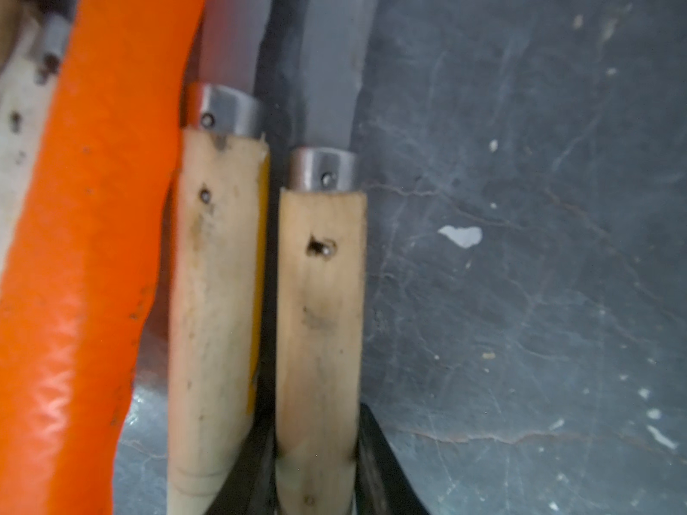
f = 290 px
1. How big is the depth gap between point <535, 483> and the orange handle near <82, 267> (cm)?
6.2cm
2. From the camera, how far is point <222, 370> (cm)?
6.7cm
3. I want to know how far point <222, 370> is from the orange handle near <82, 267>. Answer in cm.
3.5cm
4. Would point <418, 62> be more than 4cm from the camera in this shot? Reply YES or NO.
YES
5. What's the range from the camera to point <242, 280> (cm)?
6.6cm
